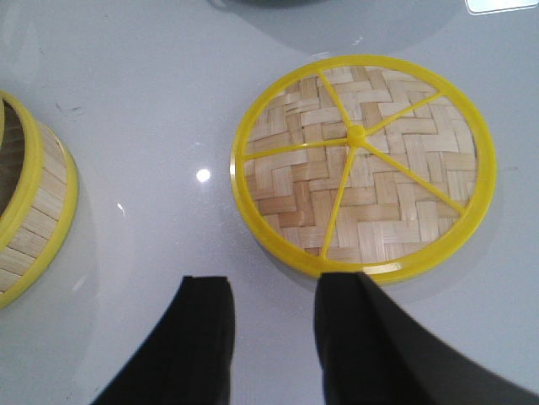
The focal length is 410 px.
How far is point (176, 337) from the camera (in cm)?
7.8
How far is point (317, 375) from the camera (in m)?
0.31
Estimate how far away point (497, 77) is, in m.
0.39
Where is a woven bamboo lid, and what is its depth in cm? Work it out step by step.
Position in the image: (364, 164)
Opposite edges: (232, 157), (495, 177)
Apparent size = sqrt((495 - 232)**2 + (177 - 157)**2) = 264 px
Real size ~ 21.6 cm
Distance from the camera = focal length * real size / apparent size = 410 * 21.6 / 264 = 33.5 cm
